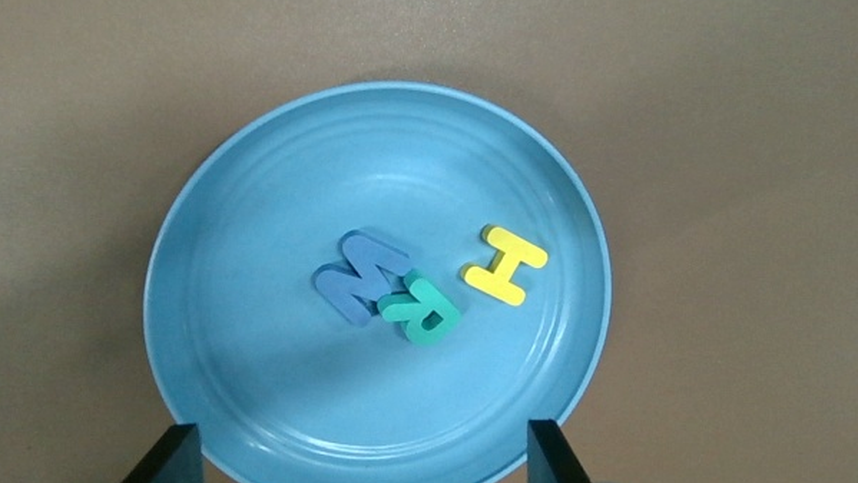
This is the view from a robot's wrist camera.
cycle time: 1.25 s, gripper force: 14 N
Operator: How far apart sideways are the gripper tips and the blue plate at x=301, y=397, and in what direction, in meters?
Robot: left by 0.036
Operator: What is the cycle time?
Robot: The cycle time is 1.25 s.
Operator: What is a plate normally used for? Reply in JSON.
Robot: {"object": "plate", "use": "serving or holding food"}
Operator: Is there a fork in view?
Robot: No, there is no fork in view.
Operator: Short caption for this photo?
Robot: Three colorful letters on a blue plate
